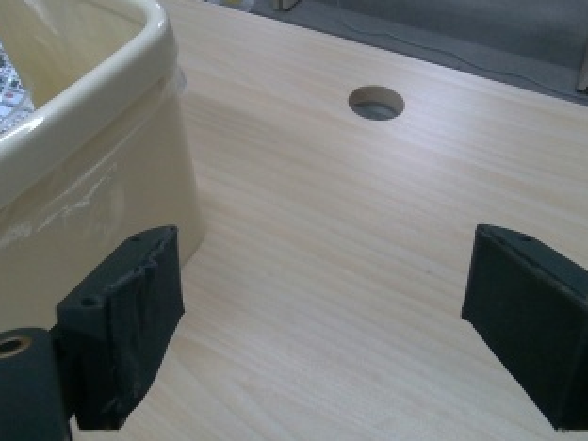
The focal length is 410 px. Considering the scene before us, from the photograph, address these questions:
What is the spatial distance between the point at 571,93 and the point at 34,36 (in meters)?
1.653

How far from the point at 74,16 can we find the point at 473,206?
10.91 inches

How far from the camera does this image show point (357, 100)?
15.18 inches

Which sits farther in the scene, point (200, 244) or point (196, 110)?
point (196, 110)

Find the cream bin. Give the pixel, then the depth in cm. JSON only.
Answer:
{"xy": [65, 134], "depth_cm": 13.9}

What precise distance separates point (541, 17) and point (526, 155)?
1.790 m

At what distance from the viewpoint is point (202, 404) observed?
21.9cm

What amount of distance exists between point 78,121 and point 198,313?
0.469ft

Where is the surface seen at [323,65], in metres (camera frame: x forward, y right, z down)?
(0.402, 0.029, -0.153)

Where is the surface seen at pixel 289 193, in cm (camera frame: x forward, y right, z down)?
(30.5, -0.4, -2.0)

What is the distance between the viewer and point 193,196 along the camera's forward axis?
0.244 metres

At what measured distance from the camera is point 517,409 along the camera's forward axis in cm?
21.9

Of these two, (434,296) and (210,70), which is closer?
(434,296)

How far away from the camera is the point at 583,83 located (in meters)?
1.405

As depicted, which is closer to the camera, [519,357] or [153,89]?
[519,357]

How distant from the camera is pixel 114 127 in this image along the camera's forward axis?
0.157 metres

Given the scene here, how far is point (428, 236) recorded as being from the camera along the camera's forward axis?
284mm

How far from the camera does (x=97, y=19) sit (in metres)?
0.199
